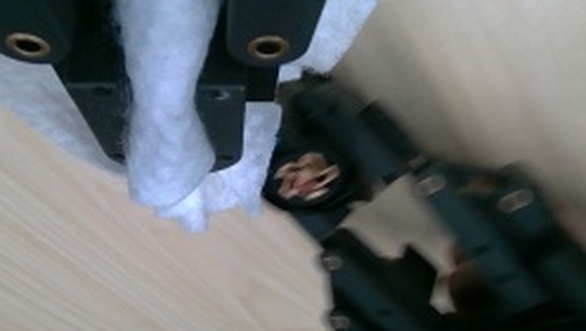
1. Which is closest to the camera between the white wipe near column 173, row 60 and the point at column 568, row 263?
The white wipe near column 173, row 60 is closer.
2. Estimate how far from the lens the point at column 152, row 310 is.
Its depth is about 31.6 cm.
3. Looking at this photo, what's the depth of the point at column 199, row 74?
Close to 7.6 cm.
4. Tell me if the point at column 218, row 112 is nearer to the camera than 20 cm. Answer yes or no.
Yes
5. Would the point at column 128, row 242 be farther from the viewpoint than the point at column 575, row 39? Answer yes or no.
Yes
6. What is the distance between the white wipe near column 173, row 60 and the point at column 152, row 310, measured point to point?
About 27.6 cm, straight-line.
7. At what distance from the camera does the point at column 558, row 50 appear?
Close to 20.4 cm.
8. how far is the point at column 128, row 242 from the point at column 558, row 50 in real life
21.5 cm or so.
